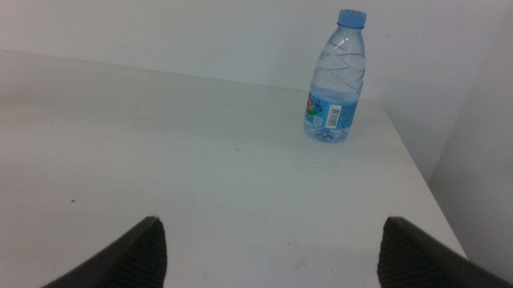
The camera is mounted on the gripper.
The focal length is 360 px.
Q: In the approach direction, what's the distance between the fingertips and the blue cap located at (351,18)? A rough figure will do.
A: I'd say 35 centimeters.
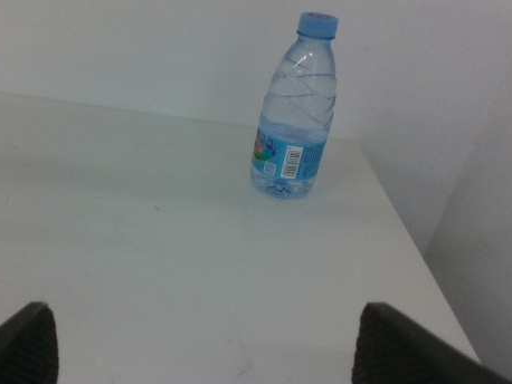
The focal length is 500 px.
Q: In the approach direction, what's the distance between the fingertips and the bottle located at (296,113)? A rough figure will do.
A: I'd say 35 centimeters.
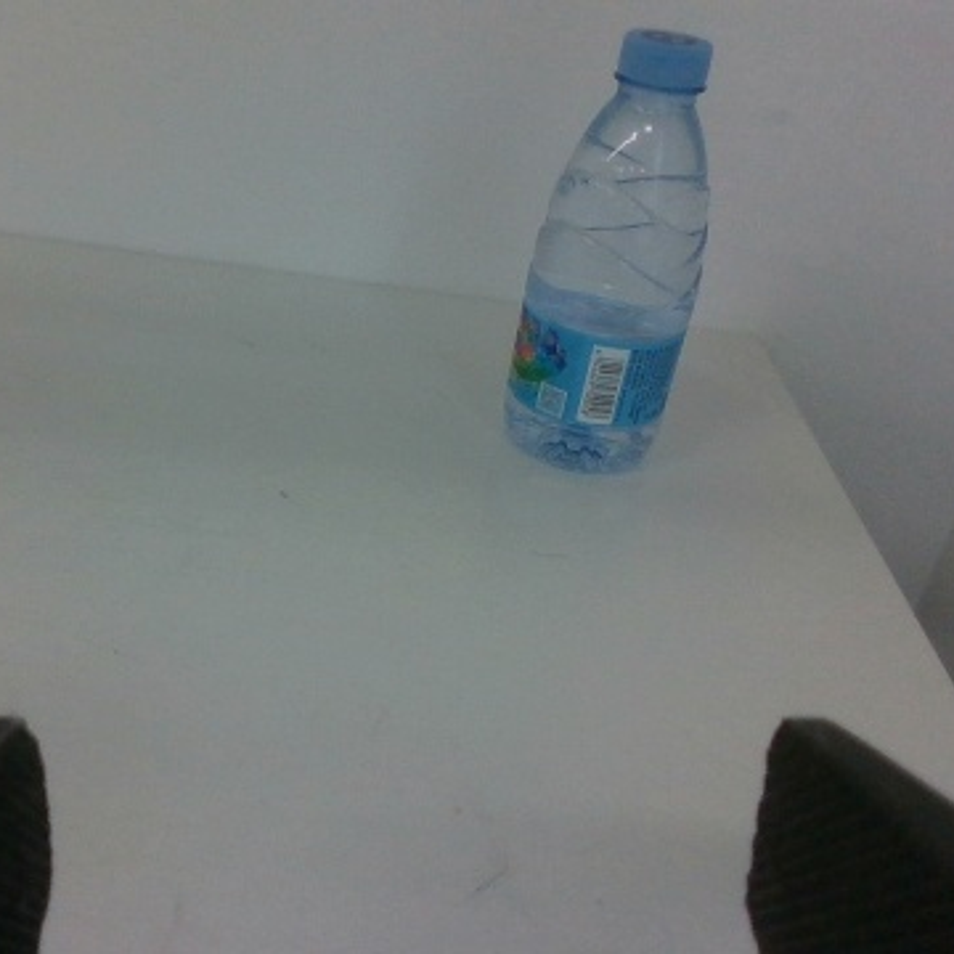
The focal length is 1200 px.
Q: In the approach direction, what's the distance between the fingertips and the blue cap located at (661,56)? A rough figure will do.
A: I'd say 35 centimeters.
